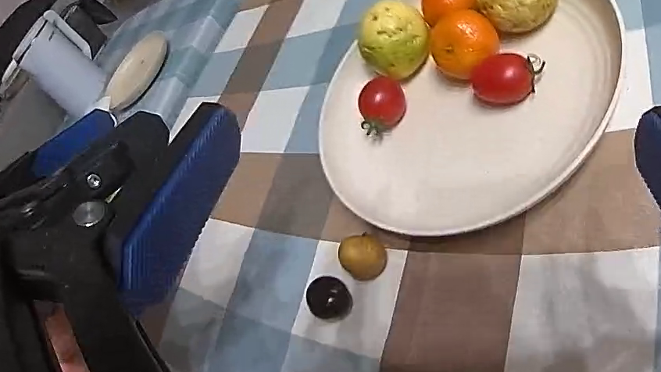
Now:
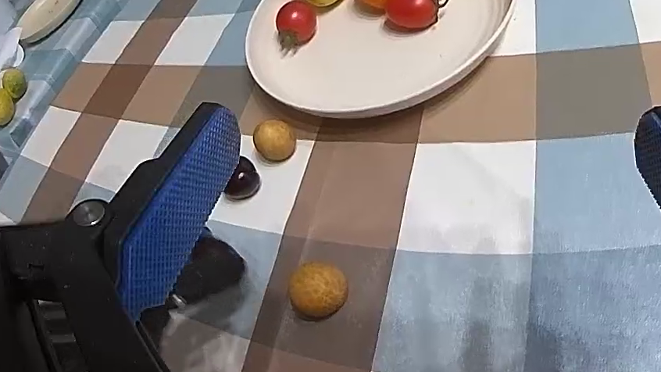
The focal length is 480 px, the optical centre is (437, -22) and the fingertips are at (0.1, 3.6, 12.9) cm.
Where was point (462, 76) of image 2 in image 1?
[570, 173]
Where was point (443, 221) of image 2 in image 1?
[556, 346]
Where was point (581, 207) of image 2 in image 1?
out of view
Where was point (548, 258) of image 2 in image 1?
out of view
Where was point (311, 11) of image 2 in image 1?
[393, 86]
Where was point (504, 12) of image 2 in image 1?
[612, 73]
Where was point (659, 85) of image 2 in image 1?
out of view
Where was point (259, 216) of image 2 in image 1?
[354, 340]
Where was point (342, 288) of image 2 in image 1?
out of view
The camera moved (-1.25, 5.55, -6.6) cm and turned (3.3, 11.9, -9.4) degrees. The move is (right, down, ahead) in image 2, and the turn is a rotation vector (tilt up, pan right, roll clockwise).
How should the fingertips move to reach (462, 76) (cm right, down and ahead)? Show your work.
Match in image 1: (570, 173)
Lens distortion: too large to triangulate
Estimated depth ~ 27.5 cm
Right of the camera = (x - centre x) * depth / focal length = (462 - 437) * 27.5 / 480 = 1.4 cm
Down from the camera = (y - centre y) * depth / focal length = (76 - (-22)) * 27.5 / 480 = 5.6 cm
From the fingertips = (right, down, depth) - fingertips = (1.4, 5.6, 27.5) - (0.1, 3.6, 12.9) = (1.3, 2.0, 14.6) cm
Would closing now pinch that exact spot? no
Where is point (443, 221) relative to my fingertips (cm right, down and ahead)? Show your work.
Match in image 1: (556, 346)
Lens distortion: too large to triangulate
Estimated depth ~ 22.4 cm
Right of the camera ~ 0.3 cm
Down from the camera ~ 12.5 cm
From the fingertips = (right, down, depth) - fingertips = (0.3, 12.5, 22.4) - (0.1, 3.6, 12.9) = (0.2, 8.9, 9.5) cm
Would closing now pinch that exact spot? no
